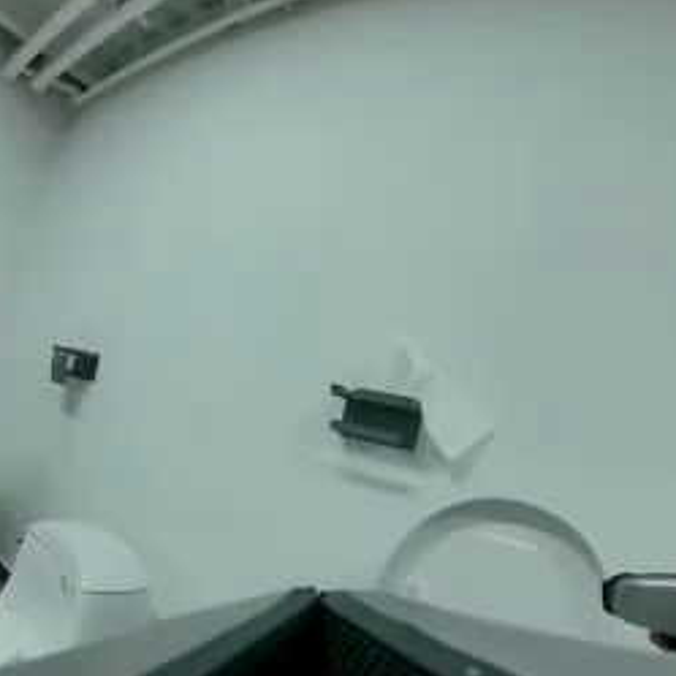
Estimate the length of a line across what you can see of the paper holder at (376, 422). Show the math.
Actual span ~ 17.7 cm
Edge pixels: (343, 409), (423, 428)
Span in pixels = sqrt((423 - 343)**2 + (428 - 409)**2) = 82 px
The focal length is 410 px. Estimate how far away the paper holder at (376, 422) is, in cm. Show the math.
Depth = focal length * actual span / span in pixels = 410 * 17.7 / 82 = 88.5 cm
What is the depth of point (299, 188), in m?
1.118
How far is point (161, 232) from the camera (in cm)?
140.1
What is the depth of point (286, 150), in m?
1.183
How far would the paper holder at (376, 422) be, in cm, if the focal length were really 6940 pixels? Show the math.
Depth = focal length * actual span / span in pixels = 6940 * 17.7 / 82 = 1498.0 cm
